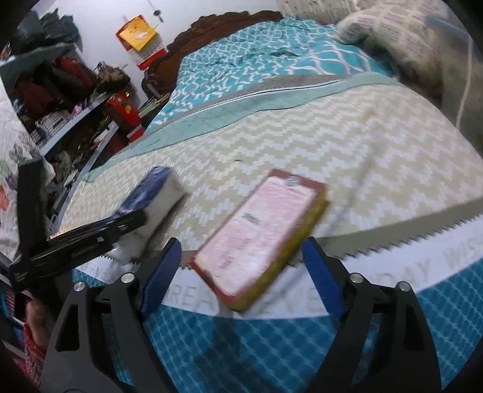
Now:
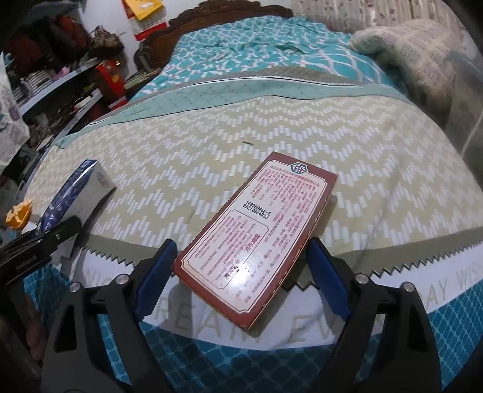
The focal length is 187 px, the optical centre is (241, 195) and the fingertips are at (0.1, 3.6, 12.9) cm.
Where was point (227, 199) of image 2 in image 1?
[221, 209]
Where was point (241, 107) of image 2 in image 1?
[234, 127]
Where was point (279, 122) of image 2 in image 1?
[265, 136]
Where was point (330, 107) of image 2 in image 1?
[313, 110]
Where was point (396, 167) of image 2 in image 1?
[369, 156]
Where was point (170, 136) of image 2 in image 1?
[180, 162]
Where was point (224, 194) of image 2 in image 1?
[219, 205]
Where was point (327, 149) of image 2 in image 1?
[304, 152]
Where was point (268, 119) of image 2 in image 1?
[256, 135]
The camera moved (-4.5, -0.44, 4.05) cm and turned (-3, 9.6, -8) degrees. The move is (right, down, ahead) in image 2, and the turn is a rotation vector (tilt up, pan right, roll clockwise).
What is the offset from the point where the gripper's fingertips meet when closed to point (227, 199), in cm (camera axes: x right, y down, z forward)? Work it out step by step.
In image 1: (221, 209)
Lens distortion: small
With the camera's turn undone = (221, 209) rotated by (3, -9.6, 8) degrees = (187, 194)
Shift in x = 187 - 227 = -40 px
Pixels from centre = 187 - 241 = -54 px
Depth = (focal length * move right - pixels from centre * move ahead) / shift = (187 * (-4.5) - (-54) * 4.05) / (-40) = (-841.5 - (-218.7)) / (-40) = -622.8 / (-40) = 15.6 cm
Right of the camera = (x - centre x) * depth / focal length = (227 - 241) * 15.6 / 187 = -1.2 cm
Down from the camera = (y - centre y) * depth / focal length = (199 - 195) * 15.6 / 187 = 0.3 cm
Offset = (right, down, depth) - fingertips = (-1.2, 0.3, 15.6) - (0.1, 3.6, 12.9) = (-1.3, -3.3, 2.7) cm
Between the fingers? no
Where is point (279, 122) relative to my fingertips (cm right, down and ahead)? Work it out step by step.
In image 1: (265, 136)
Lens distortion: small
With the camera's turn undone = (265, 136) rotated by (3, -9.6, 8) degrees = (242, 128)
Shift in x = 242 - 279 = -37 px
Pixels from centre = 242 - 241 = 1 px
Depth = (focal length * move right - pixels from centre * move ahead) / shift = (187 * (-4.5) - 1 * 4.05) / (-37) = (-841.5 - 4.05) / (-37) = -845.55 / (-37) = 22.9 cm
Right of the camera: about 5.0 cm
Down from the camera: about -9.5 cm
Offset = (right, down, depth) - fingertips = (5.0, -9.5, 22.9) - (0.1, 3.6, 12.9) = (4.9, -13.1, 10.0) cm
Between the fingers? no
